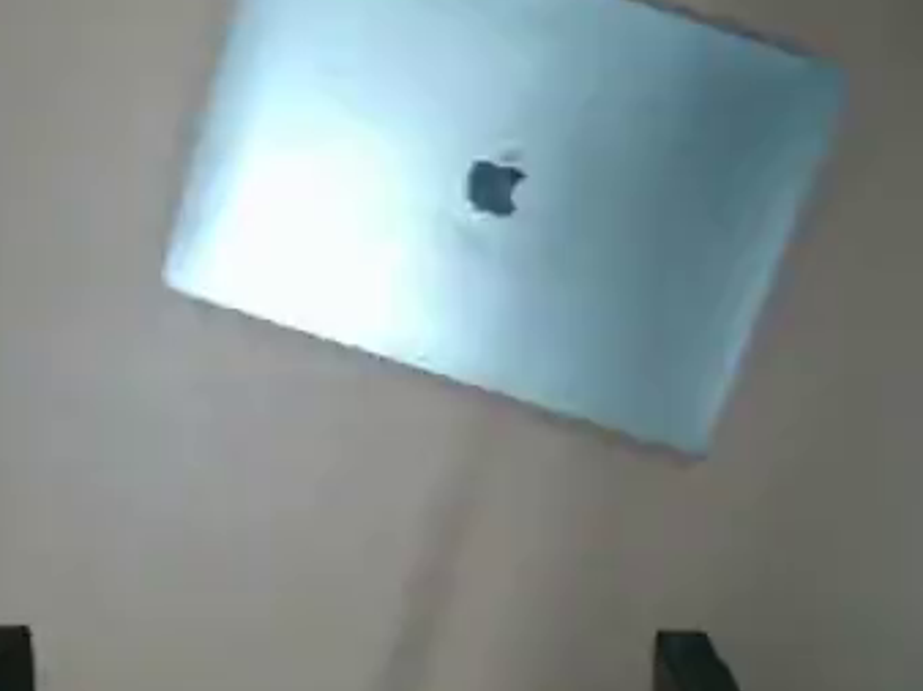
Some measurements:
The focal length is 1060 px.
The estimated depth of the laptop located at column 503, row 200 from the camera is 0.552 m.
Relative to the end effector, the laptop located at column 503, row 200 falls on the right.
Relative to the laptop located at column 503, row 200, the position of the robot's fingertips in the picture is lower.
